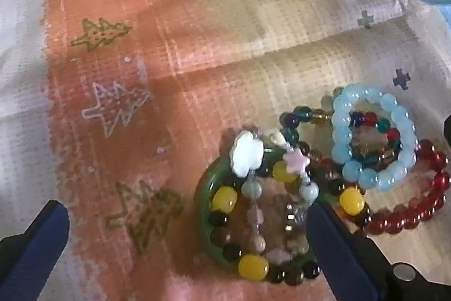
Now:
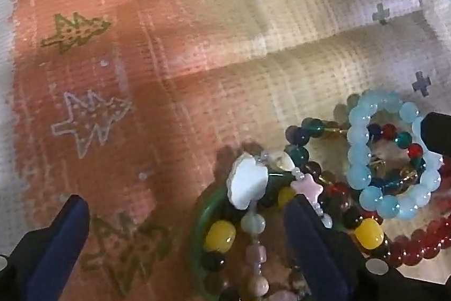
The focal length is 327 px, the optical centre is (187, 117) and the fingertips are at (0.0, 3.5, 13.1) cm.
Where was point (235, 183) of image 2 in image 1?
[236, 154]
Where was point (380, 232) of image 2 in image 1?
[361, 200]
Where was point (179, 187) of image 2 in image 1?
[190, 161]
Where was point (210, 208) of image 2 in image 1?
[215, 176]
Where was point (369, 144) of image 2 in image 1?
[352, 128]
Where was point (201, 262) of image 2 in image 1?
[207, 220]
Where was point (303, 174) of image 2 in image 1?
[292, 148]
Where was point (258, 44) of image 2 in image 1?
[257, 45]
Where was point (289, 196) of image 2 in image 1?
[281, 166]
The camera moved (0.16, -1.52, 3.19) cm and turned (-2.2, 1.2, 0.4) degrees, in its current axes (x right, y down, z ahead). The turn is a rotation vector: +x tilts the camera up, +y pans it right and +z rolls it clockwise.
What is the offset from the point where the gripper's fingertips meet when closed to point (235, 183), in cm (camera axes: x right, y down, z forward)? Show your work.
Match in image 1: (236, 154)
Lens distortion: small
With the camera's turn undone = (236, 154) rotated by (2.2, -1.2, -0.4) degrees = (229, 141)
Parallax in y = 141 - 183 = -42 px
Pixels from centre = 141 - 117 = 24 px
Depth = (focal length * move down - pixels from centre * move ahead) / parallax = (327 * (-1.52) - 24 * 3.19) / (-42) = (-497.04 - 76.56) / (-42) = -573.6 / (-42) = 13.7 cm
Right of the camera = (x - centre x) * depth / focal length = (235 - 187) * 13.7 / 327 = 2.0 cm
Down from the camera = (y - centre y) * depth / focal length = (183 - 117) * 13.7 / 327 = 2.8 cm
Offset = (right, down, depth) - fingertips = (2.0, 2.8, 13.7) - (0.0, 3.5, 13.1) = (2.0, -0.7, 0.6) cm
Between the fingers? maybe
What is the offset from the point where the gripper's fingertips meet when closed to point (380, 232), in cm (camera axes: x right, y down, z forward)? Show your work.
Match in image 1: (361, 200)
Lens distortion: too large to triangulate
Depth: about 12.2 cm
Right of the camera: about 8.6 cm
Down from the camera: about 5.1 cm
Offset = (right, down, depth) - fingertips = (8.6, 5.1, 12.2) - (0.0, 3.5, 13.1) = (8.6, 1.6, -0.9) cm
Between the fingers? no
